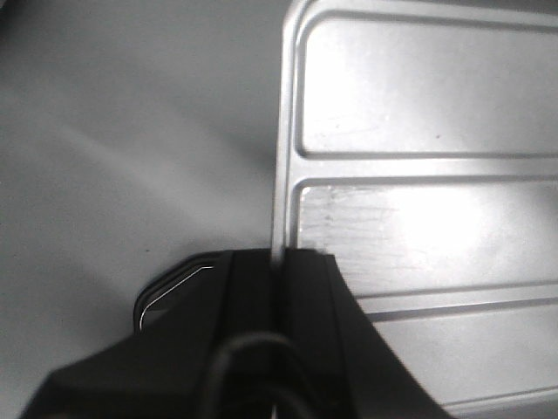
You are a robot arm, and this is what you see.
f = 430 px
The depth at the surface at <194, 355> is 6.8 cm.
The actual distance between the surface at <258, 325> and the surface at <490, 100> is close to 10.3 cm.
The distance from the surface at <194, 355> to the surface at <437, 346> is 11.2 cm.
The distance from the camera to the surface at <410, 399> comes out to 6.1 cm.
